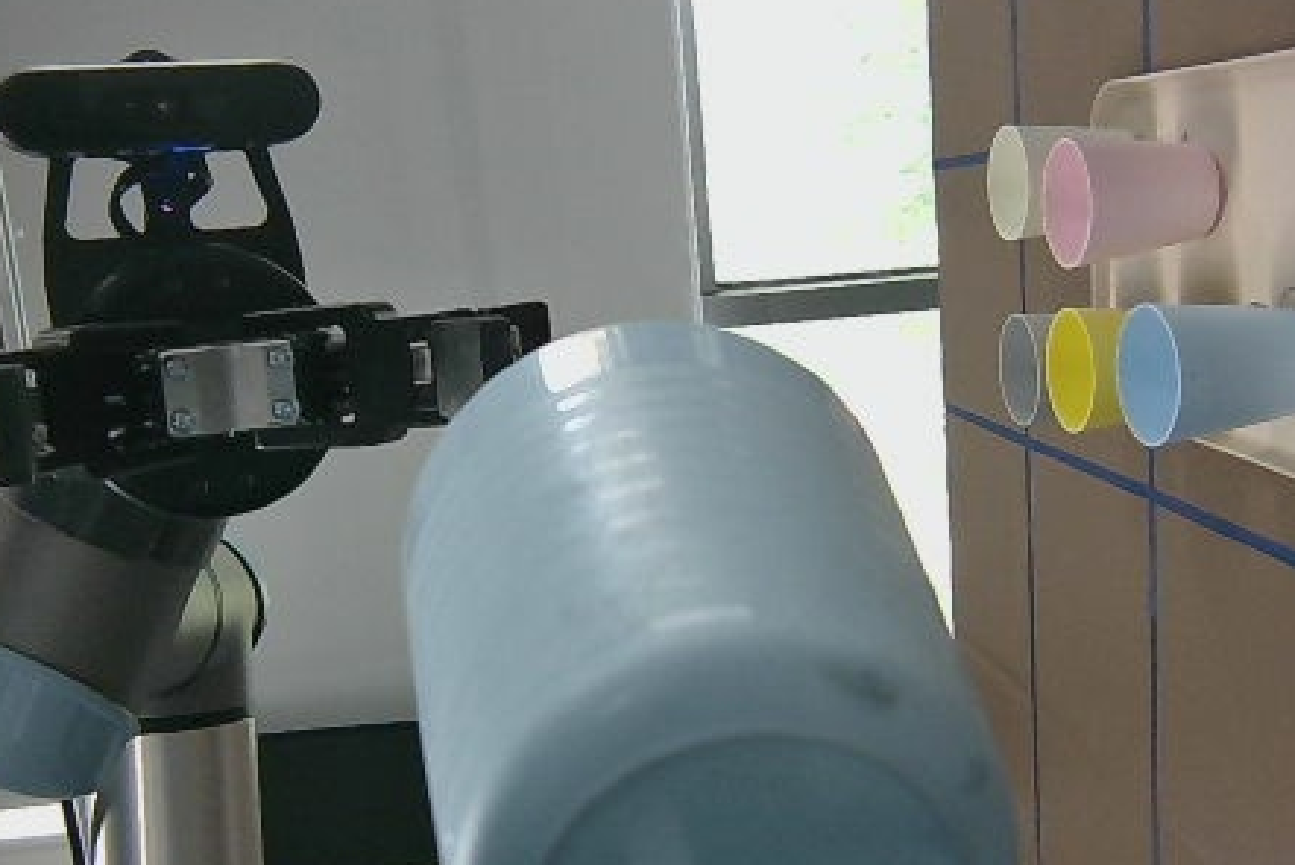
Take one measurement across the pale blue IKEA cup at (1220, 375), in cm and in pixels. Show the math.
Physical size ≈ 6.6 cm
Opposite edges: (1220, 306), (1220, 432)
Size in the image = 432 - 306 = 126 px
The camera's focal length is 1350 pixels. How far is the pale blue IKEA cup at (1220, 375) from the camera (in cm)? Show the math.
Depth = focal length · physical size / size in the image = 1350 · 6.6 / 126 = 70.7 cm
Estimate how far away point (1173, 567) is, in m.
0.907
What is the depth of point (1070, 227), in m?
0.804
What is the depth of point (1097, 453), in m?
1.022
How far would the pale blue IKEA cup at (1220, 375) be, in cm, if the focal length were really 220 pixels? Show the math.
Depth = focal length · physical size / size in the image = 220 · 6.6 / 126 = 11.5 cm
